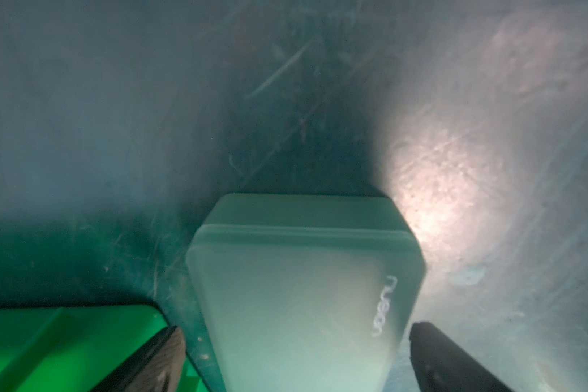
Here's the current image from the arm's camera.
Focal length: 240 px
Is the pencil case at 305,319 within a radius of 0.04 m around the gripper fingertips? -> Yes
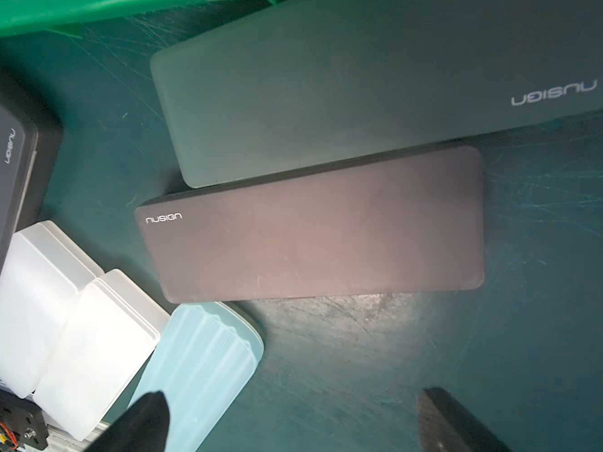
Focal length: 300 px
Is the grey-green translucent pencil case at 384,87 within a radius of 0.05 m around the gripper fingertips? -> No
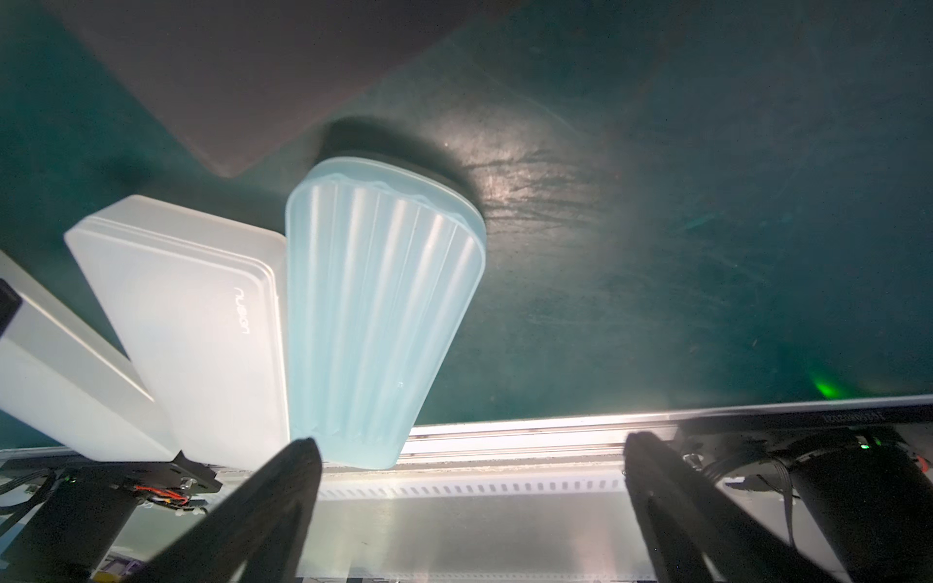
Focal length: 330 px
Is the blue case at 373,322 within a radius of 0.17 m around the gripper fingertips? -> Yes
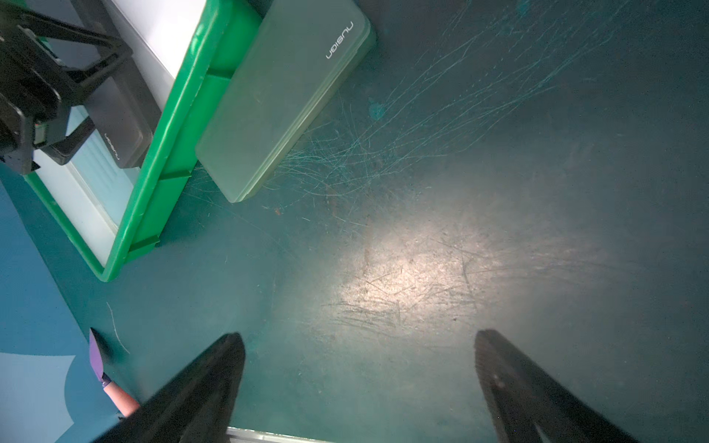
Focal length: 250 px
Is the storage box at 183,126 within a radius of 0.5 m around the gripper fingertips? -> Yes
